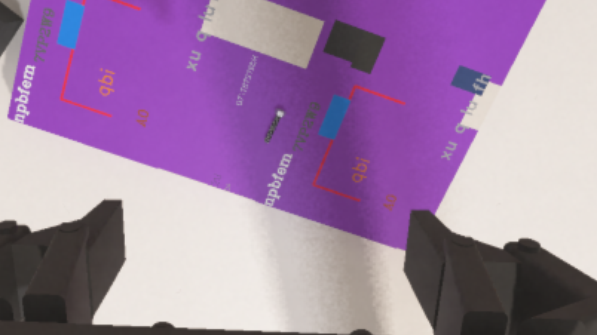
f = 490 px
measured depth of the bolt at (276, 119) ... 25 cm
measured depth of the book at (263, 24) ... 23 cm
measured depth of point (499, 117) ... 26 cm
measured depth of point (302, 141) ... 25 cm
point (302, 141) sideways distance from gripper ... right: 2 cm
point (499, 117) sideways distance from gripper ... right: 12 cm
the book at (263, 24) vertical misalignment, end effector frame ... up: 5 cm
